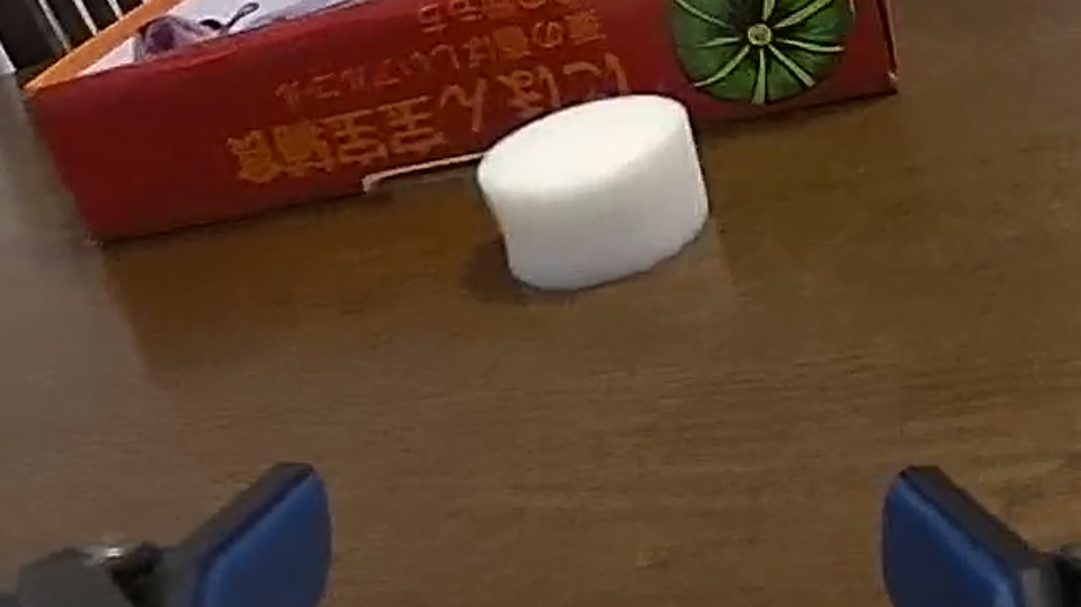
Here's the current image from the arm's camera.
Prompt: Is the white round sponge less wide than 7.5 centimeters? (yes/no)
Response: yes

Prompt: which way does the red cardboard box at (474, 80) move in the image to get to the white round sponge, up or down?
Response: down

